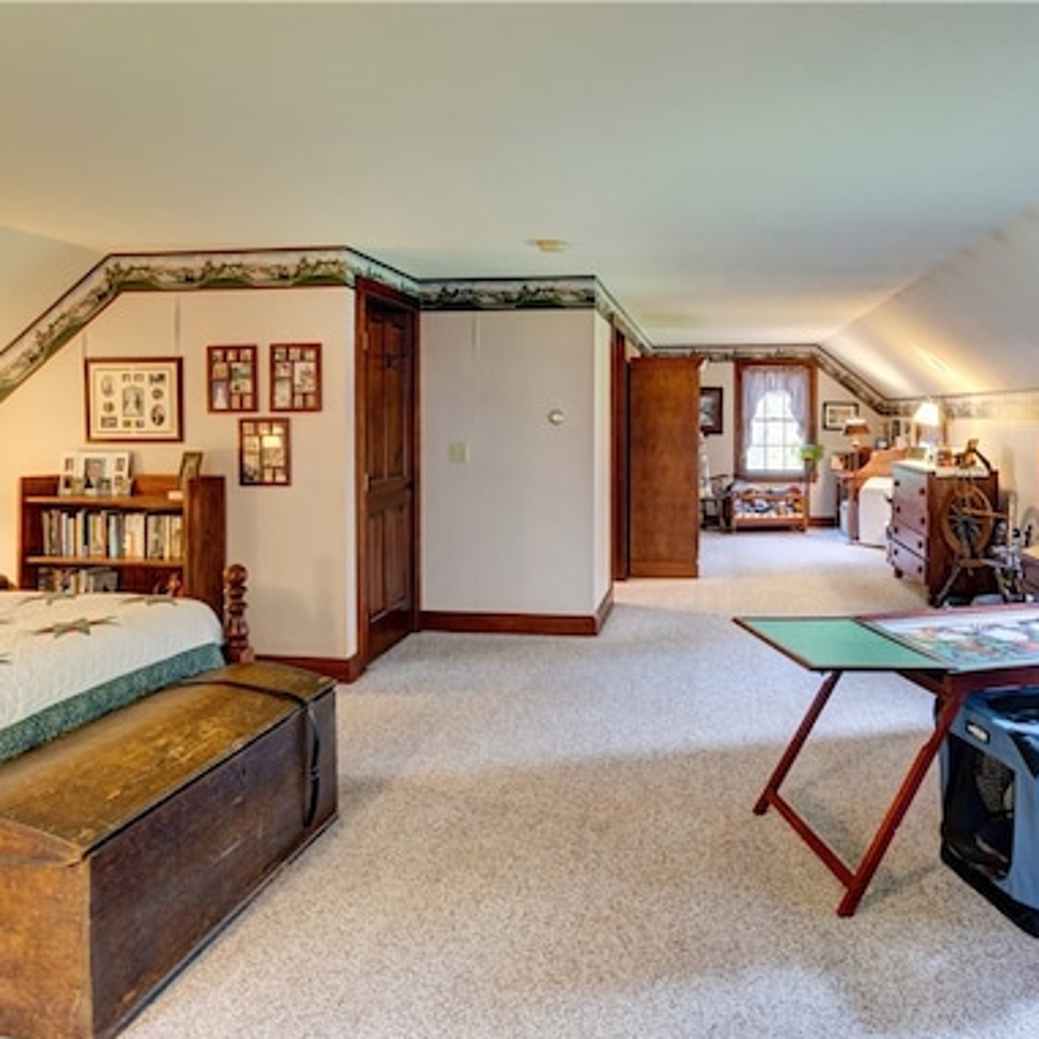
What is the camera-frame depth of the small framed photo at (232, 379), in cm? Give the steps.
Opposite edges: (233, 344), (233, 413)
Real size parallel to the image plane ≈ 36.2 cm
Size in pixels = 413 − 344 = 69 px
Focal length ≈ 1020 px
Depth = focal length × real size ÷ size in pixels = 1020 × 36.2 ÷ 69 = 535.1 cm
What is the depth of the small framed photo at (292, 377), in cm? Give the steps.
Opposite edges: (295, 343), (295, 412)
Real size parallel to the image plane ≈ 35.9 cm
Size in pixels = 412 − 343 = 69 px
Depth = focal length × real size ÷ size in pixels = 1020 × 35.9 ÷ 69 = 530.7 cm
